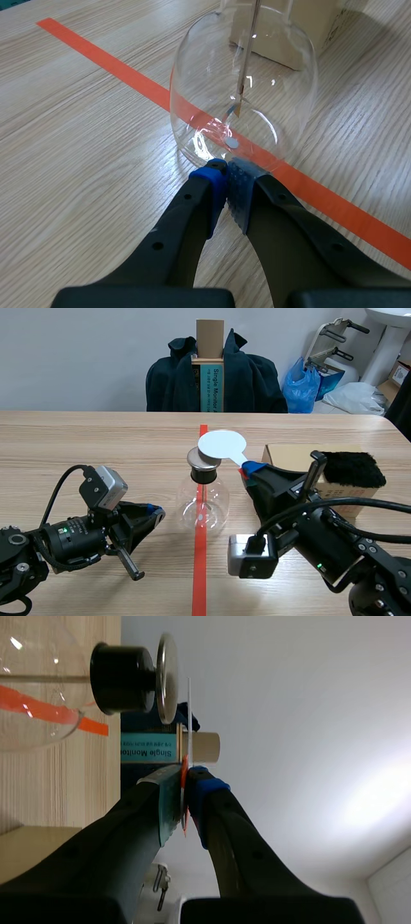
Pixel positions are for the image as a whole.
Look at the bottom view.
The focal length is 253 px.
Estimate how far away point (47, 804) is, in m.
0.271
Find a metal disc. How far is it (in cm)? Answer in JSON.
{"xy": [166, 678], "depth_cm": 12.6}
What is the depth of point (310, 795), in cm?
145.2
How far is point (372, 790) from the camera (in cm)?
138.5
